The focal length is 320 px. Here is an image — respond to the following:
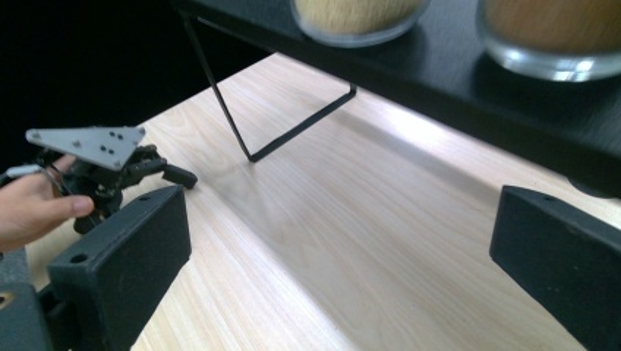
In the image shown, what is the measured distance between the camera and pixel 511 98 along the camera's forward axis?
103mm

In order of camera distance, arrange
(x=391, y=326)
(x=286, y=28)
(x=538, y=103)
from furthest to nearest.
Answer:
(x=391, y=326) > (x=286, y=28) > (x=538, y=103)

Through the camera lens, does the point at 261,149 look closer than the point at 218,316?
No

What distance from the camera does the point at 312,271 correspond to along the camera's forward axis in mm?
286

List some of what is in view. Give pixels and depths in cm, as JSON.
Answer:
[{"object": "jar bottoms", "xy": [359, 18], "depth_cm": 13.3}]

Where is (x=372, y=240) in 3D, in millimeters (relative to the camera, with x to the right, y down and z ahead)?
(60, 60, 299)

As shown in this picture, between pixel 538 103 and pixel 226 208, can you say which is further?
pixel 226 208

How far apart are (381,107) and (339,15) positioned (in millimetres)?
318

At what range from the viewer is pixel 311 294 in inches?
10.69

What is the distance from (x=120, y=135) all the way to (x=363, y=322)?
0.273 meters

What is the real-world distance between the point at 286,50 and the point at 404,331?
0.709 ft

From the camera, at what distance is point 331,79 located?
509mm

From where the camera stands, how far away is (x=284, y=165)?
1.272ft

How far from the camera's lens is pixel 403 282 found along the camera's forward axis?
0.874 ft

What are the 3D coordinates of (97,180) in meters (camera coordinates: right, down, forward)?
(-0.207, 0.004, 0.309)

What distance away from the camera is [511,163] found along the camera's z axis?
0.337 metres

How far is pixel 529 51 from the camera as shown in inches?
3.95

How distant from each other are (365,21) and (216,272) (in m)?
0.255
